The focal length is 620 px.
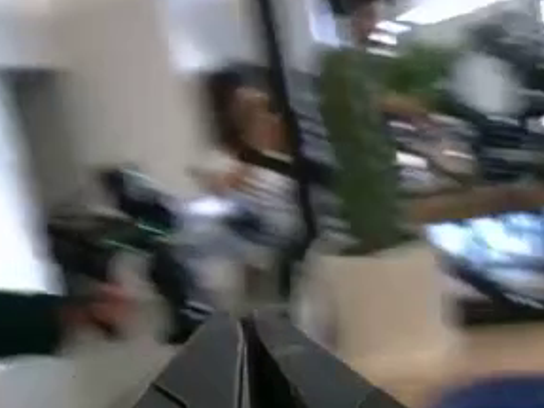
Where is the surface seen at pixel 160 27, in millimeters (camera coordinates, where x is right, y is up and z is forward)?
(-750, 1164, 4099)

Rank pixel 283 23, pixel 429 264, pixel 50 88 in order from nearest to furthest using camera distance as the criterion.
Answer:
pixel 429 264 < pixel 283 23 < pixel 50 88

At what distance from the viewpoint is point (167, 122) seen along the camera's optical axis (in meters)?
4.166

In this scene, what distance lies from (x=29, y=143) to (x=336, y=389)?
4.215m

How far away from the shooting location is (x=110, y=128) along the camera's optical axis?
4.261 meters

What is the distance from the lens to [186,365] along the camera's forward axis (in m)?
0.080

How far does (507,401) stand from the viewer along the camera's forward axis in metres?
0.573

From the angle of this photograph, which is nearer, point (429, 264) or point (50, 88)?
point (429, 264)

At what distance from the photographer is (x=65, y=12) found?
4.238 meters

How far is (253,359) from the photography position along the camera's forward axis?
91mm

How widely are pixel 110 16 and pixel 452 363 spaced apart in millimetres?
3989

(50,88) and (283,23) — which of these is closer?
(283,23)

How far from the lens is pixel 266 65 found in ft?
2.906

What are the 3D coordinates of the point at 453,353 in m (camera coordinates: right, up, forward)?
(0.193, -0.161, 0.680)

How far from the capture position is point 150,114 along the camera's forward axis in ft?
13.745

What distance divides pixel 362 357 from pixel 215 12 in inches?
160.47

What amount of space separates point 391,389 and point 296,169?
1.087ft

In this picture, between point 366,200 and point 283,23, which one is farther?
point 283,23

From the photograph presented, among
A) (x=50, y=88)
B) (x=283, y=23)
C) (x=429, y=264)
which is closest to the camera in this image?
(x=429, y=264)

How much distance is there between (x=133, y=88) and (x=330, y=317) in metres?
3.653

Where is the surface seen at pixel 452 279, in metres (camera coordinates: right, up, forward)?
(0.183, -0.079, 0.661)

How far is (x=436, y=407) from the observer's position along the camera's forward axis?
0.610m

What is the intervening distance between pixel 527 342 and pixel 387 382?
183 mm
